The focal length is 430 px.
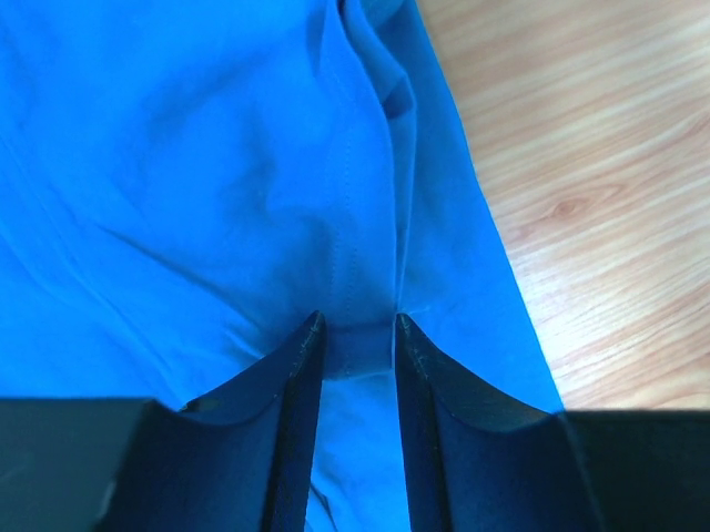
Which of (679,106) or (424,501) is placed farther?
(679,106)

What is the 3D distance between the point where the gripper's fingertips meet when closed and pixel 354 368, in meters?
0.015

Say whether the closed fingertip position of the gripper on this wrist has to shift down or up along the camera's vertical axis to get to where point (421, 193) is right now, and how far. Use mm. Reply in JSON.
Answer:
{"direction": "up", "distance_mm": 46}

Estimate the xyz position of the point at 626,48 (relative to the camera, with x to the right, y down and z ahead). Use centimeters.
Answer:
(9.2, -7.7, 14.9)

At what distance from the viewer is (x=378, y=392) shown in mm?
159

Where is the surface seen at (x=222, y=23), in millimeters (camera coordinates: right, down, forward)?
(-44, -76, 133)

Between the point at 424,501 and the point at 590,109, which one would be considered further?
the point at 590,109

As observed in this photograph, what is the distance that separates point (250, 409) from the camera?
0.072m

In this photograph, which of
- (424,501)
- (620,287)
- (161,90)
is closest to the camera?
(424,501)

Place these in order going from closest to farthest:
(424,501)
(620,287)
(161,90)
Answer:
(424,501)
(161,90)
(620,287)

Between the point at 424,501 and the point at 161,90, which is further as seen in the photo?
the point at 161,90

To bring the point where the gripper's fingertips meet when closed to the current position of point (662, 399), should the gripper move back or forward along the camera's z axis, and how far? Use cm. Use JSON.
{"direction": "forward", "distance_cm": 2.2}

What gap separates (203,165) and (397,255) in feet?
0.231

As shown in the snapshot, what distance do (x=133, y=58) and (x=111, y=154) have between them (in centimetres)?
3.1

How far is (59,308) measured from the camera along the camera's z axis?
0.147 meters

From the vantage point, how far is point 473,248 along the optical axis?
151mm

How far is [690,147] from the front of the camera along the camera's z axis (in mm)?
155

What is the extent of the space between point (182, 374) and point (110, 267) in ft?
0.142

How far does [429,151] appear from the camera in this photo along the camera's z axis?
0.478ft

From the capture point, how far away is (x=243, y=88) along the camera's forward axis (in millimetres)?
138

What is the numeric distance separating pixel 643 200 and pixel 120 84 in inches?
7.25

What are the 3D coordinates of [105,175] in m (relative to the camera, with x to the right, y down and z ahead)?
(-0.083, -0.030, 0.138)

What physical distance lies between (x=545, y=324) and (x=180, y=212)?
13.7 cm

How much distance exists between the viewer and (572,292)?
0.532 feet

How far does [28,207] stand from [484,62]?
160mm

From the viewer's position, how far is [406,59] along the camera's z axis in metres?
0.141

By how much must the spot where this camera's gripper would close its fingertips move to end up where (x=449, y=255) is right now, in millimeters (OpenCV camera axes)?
(32, -25, 2)
